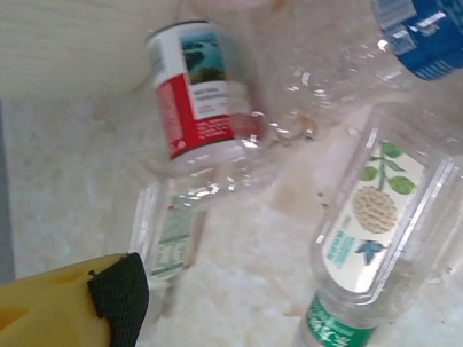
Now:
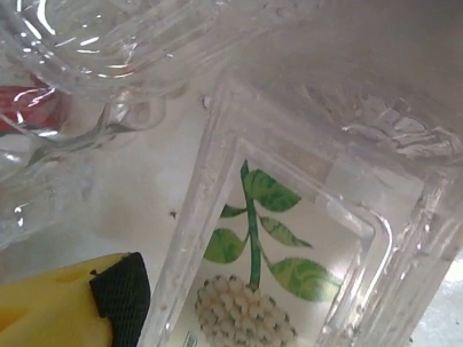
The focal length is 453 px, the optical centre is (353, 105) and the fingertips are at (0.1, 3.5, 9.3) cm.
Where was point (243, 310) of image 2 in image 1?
[374, 201]
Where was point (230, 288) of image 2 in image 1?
[369, 191]
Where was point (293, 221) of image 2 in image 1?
[399, 161]
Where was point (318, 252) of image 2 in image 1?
[407, 173]
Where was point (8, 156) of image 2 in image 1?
[250, 147]
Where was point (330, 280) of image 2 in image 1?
[411, 184]
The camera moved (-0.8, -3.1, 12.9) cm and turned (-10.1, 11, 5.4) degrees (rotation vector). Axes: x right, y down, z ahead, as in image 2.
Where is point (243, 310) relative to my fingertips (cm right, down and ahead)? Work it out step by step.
Match in image 1: (374, 201)
Lens distortion: small
Corrected for the turn = (374, 201) rotated by (10.1, -11, -5.4) degrees = (292, 122)
Parallax in y = 122 - 310 = -188 px
Pixels from centre = 122 - 105 = 17 px
Depth = (focal length * move down - pixels from centre * move ahead) / parallax = (453 * (-3.1) - 17 * 12.9) / (-188) = (-1404.3 - 219.3) / (-188) = -1623.6 / (-188) = 8.6 cm
Right of the camera = (x - centre x) * depth / focal length = (243 - 353) * 8.6 / 453 = -2.1 cm
Down from the camera = (y - centre y) * depth / focal length = (310 - 105) * 8.6 / 453 = 3.9 cm
From the fingertips = (right, down, depth) - fingertips = (-2.1, 3.9, 8.6) - (0.1, 3.5, 9.3) = (-2.2, 0.4, -0.7) cm
Between the fingers? maybe
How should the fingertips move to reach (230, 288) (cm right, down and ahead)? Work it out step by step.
Match in image 1: (369, 191)
Lens distortion: small
Corrected for the turn = (369, 191) rotated by (10.1, -11, -5.4) degrees = (286, 113)
Parallax in y = 113 - 288 = -175 px
Pixels from centre = 113 - 105 = 8 px
Depth = (focal length * move down - pixels from centre * move ahead) / parallax = (453 * (-3.1) - 8 * 12.9) / (-175) = (-1404.3 - 103.2) / (-175) = -1507.5 / (-175) = 8.6 cm
Right of the camera = (x - centre x) * depth / focal length = (230 - 353) * 8.6 / 453 = -2.3 cm
Down from the camera = (y - centre y) * depth / focal length = (288 - 105) * 8.6 / 453 = 3.5 cm
From the fingertips = (right, down, depth) - fingertips = (-2.3, 3.5, 8.6) - (0.1, 3.5, 9.3) = (-2.4, 0.0, -0.7) cm
Between the fingers? maybe
